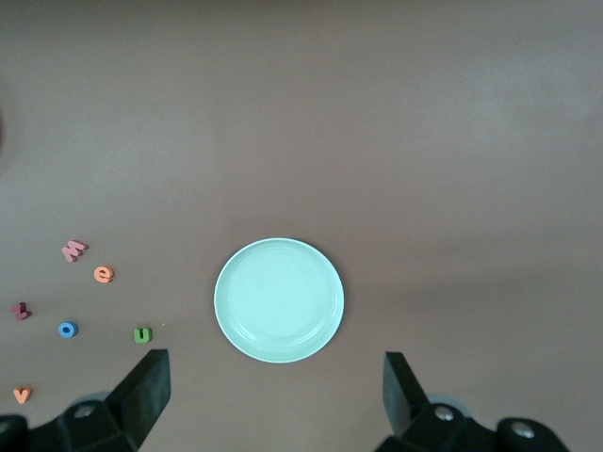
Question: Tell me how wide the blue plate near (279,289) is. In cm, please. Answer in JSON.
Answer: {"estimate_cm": 19.7}

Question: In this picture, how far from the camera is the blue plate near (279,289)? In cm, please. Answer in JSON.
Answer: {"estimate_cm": 57.2}

